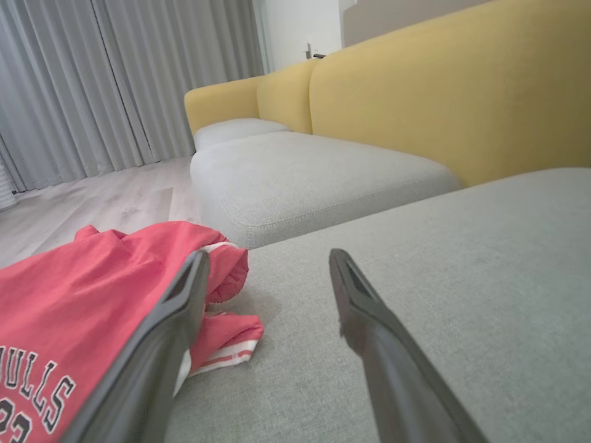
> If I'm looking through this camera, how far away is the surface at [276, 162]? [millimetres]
868 millimetres
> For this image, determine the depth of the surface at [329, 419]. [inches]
7.1 inches
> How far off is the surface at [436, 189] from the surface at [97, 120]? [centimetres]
346.1 centimetres
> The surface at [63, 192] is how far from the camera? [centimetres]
264.0 centimetres
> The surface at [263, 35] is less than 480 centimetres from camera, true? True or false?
True
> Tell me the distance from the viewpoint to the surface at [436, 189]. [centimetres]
70.3 centimetres
